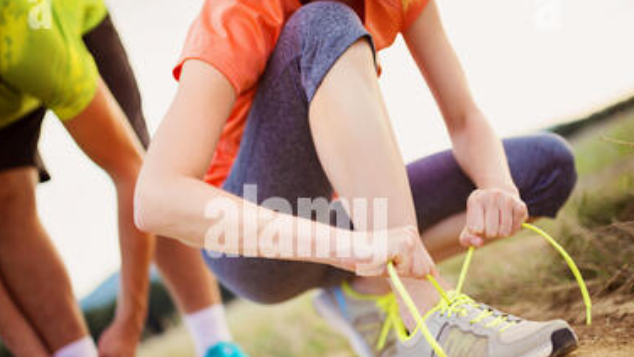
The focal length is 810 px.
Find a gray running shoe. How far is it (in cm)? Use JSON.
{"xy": [479, 347], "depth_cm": 104.0}
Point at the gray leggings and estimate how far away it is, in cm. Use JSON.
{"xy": [306, 178], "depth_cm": 127.0}
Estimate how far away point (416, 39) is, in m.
1.28
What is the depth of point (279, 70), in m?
1.16
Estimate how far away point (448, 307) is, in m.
1.07
